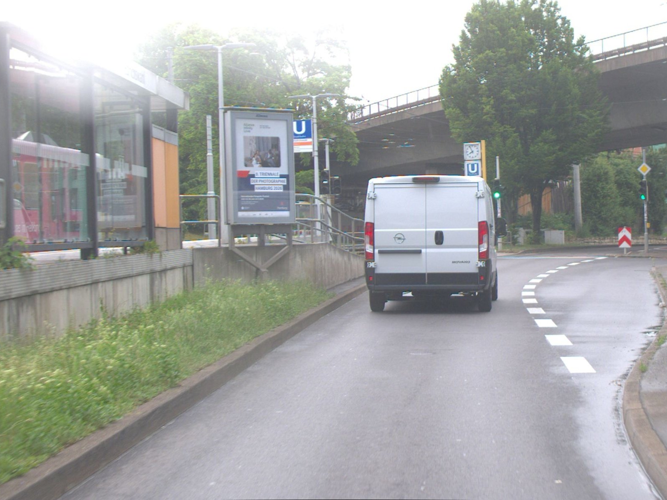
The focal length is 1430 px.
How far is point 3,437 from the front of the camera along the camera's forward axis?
833 cm

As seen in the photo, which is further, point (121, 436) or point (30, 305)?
point (30, 305)

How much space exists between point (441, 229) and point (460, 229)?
0.30 m

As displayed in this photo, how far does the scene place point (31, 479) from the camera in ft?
25.0

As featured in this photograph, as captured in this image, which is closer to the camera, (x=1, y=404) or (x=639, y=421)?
(x=1, y=404)

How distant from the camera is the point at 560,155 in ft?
205

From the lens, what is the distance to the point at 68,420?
9.03 meters

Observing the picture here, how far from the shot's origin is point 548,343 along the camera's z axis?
55.8 ft

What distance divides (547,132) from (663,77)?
1085 cm

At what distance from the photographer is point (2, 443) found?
26.9 feet

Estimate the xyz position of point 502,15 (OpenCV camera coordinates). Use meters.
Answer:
(7.65, -10.57, 64.64)

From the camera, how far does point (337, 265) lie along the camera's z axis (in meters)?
27.6

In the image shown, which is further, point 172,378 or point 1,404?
point 172,378

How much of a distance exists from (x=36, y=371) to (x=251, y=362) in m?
4.01

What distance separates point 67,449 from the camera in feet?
28.0

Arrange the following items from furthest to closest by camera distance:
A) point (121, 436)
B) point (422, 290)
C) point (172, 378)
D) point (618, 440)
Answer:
point (422, 290) > point (172, 378) > point (618, 440) > point (121, 436)

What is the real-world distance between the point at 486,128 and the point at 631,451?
55.5 m

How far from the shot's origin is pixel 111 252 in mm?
17981

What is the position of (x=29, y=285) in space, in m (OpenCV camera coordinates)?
(-2.98, 0.35, 14.05)

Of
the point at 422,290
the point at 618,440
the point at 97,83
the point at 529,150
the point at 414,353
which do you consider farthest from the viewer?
the point at 529,150

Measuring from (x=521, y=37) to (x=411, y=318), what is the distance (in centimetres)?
4381

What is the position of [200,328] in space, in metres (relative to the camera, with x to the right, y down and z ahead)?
(-1.42, 0.83, 15.26)

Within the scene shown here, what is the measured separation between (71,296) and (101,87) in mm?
3273
